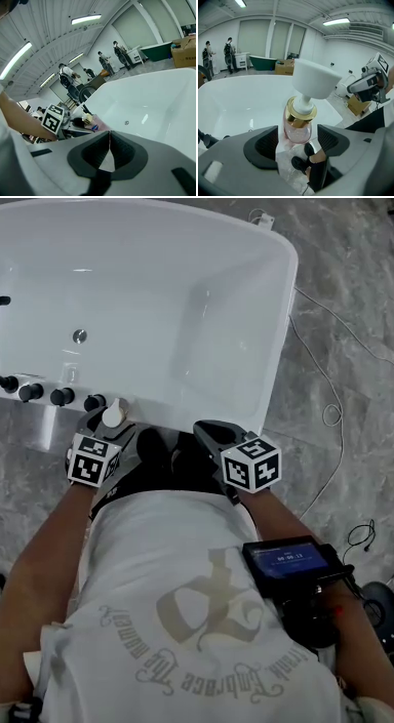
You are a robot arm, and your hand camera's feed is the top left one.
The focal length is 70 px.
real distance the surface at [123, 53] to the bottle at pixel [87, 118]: 10.7ft.
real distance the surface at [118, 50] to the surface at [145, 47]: 3.9ft.
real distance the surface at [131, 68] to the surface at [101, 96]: 8.5ft.
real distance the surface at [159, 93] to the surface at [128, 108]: 1.8ft.
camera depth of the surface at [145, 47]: 5.9ft.
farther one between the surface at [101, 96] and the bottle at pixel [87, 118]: The surface at [101, 96].
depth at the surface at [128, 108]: 3.3ft.
